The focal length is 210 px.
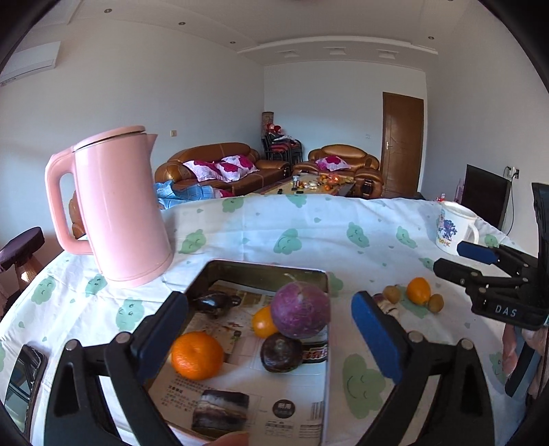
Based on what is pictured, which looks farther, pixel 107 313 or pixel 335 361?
pixel 107 313

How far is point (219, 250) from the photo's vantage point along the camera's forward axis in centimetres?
35.8

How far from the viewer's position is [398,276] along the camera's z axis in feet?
0.918

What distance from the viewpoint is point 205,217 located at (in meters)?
0.398

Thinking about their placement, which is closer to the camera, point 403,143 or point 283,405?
point 283,405

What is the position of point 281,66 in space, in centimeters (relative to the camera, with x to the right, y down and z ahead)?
(27.6, -372.1, 353.1)

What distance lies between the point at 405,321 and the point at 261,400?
0.619ft

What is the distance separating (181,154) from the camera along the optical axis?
2.425 m

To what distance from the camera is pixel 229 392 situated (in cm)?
11.5

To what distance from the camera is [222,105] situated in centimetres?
305.9

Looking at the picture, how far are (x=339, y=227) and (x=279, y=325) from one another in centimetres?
29.3

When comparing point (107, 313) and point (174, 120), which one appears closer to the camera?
point (107, 313)

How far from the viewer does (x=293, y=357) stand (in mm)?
157

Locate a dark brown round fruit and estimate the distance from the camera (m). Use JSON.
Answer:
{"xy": [281, 352], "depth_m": 0.161}

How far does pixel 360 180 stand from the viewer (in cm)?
294.5

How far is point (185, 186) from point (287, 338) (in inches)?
84.85

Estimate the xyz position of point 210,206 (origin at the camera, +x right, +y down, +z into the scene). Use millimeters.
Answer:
(-118, -58, 412)

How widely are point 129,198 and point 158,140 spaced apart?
102.97 inches
